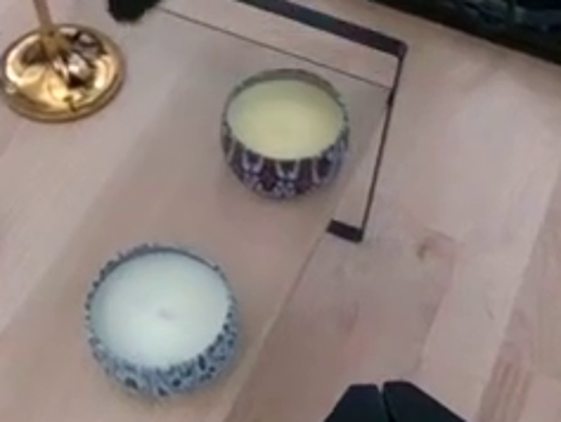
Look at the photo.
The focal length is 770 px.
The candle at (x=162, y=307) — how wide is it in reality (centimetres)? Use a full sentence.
The breadth of the candle at (x=162, y=307) is about 5.9 cm.
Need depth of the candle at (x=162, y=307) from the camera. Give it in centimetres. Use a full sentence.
The estimated depth of the candle at (x=162, y=307) from the camera is 31.3 cm.
